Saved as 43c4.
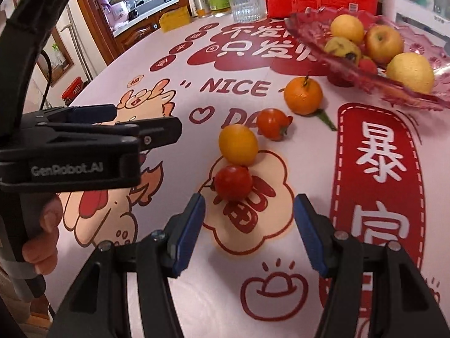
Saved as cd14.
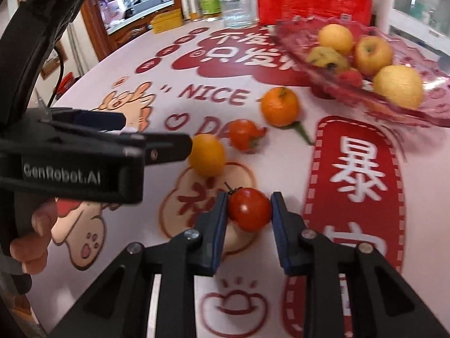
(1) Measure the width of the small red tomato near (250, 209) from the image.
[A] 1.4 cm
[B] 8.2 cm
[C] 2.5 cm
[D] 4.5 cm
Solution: [C]
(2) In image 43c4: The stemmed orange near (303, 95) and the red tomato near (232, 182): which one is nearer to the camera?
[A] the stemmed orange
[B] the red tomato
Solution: [B]
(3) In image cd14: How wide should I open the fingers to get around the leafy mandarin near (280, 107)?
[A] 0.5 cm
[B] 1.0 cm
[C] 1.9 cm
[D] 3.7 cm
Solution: [D]
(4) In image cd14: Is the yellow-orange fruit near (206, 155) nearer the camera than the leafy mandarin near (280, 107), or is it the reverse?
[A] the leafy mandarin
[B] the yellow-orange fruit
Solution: [B]
